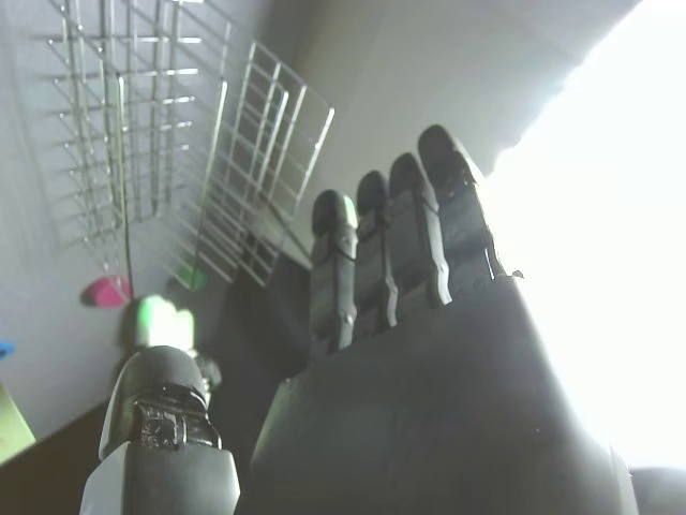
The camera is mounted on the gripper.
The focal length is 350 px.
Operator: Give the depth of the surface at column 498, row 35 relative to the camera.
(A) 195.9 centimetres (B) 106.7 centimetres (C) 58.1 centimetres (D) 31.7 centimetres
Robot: D
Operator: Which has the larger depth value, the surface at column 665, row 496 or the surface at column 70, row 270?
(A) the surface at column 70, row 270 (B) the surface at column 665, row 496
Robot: B
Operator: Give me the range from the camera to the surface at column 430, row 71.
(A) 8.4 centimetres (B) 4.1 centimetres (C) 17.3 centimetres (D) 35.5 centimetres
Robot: D
